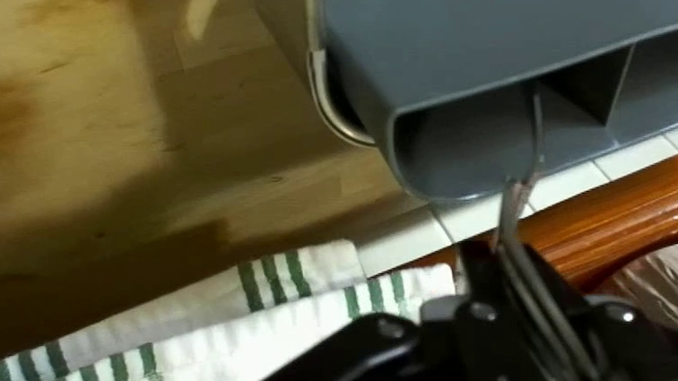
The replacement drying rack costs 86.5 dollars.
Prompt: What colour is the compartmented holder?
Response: The compartmented holder is grey.

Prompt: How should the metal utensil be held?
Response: Grip it firmly by the handle.

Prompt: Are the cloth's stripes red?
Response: No, they're green.

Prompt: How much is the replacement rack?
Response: 86.5 dollars

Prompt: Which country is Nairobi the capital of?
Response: Nairobi is the capital of Kenya.

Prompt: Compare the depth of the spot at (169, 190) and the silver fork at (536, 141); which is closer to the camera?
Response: The silver fork at (536, 141)

